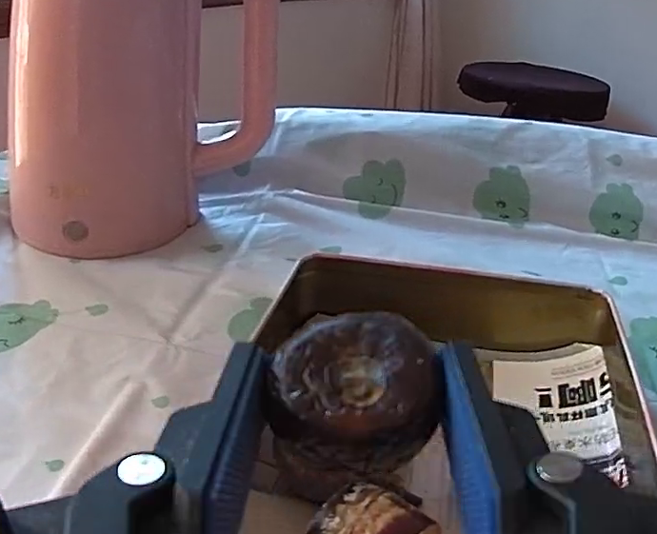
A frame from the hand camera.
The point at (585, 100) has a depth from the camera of 188.7 cm.
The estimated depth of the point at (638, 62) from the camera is 213.5 cm.
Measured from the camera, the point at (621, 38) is 212.8 cm away.
